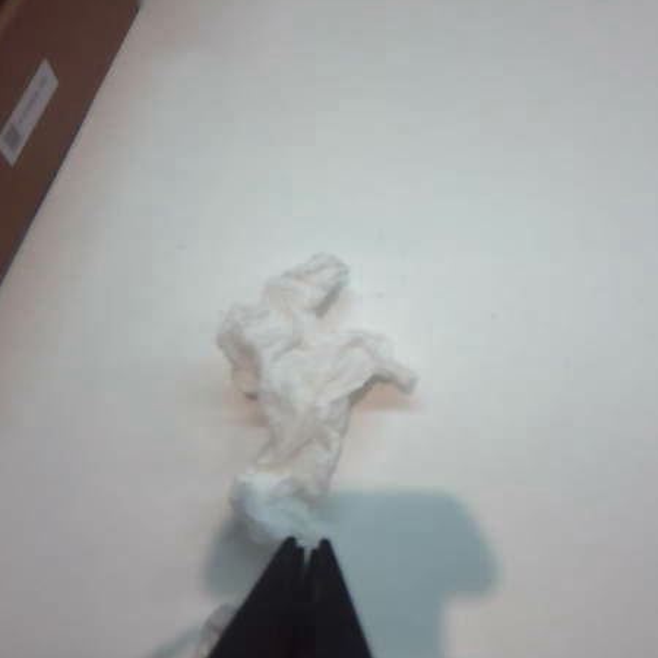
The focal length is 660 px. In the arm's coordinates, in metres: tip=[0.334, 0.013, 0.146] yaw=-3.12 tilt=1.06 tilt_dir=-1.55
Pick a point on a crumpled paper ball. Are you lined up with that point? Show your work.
Crumpled paper ball: at (304, 383)
Going straight down, the gripper lands at: (338, 626)
Offset right in the image ≈ -0.013 m
Offset up in the image ≈ 0.065 m
Image right, in the arm's axes = (cos(yaw), sin(yaw)) = (cos(-3.12), sin(-3.12)) = (-1.000, -0.022)
Image up, in the arm's axes = (-sin(yaw), cos(yaw)) = (0.022, -1.000)
Move = offset right × image right + offset up × image up = -0.013 × (-1.000, -0.022) + 0.065 × (0.022, -1.000) = (0.014, -0.065) m
New position = tip + move = (0.334, 0.013) + (0.014, -0.065) = (0.348, -0.052) m
Distance to move = √(0.014² + (-0.065)²) = 0.066 m
Lined up (within 0.02 m)? 0.066 ≥ 0.02, so no
